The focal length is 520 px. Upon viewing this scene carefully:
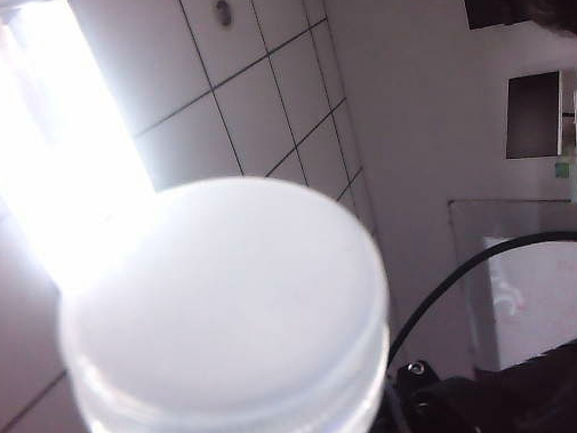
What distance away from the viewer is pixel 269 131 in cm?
304.5

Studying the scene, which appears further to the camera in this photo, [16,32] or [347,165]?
[347,165]

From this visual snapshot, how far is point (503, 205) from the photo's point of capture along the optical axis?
3622mm

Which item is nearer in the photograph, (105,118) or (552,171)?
(105,118)

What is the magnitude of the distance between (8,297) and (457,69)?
2.863 m

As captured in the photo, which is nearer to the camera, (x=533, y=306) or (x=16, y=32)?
(x=16, y=32)

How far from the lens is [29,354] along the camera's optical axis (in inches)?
67.79

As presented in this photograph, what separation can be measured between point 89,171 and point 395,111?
231.8 cm

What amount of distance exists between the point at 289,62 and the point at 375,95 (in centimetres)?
75.6

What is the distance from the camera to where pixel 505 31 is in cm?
312.9

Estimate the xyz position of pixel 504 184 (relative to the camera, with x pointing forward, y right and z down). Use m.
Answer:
(3.554, 1.496, -0.222)

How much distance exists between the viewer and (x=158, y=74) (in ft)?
7.541

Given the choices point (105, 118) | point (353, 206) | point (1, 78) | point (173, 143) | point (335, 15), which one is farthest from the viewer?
point (353, 206)

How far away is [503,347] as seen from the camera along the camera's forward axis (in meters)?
3.904

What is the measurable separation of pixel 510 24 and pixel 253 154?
1760 millimetres

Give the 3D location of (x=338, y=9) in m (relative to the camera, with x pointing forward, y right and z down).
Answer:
(3.497, 0.342, -1.406)

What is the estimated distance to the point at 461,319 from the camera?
159.61 inches

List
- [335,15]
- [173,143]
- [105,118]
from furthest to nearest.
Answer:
1. [335,15]
2. [173,143]
3. [105,118]

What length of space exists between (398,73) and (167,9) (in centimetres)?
174.5

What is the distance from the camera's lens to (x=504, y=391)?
167 mm

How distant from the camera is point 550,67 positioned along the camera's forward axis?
3.123m

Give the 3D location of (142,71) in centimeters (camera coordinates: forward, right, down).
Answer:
(222.1, -62.0, -61.6)

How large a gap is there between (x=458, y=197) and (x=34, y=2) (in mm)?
2921
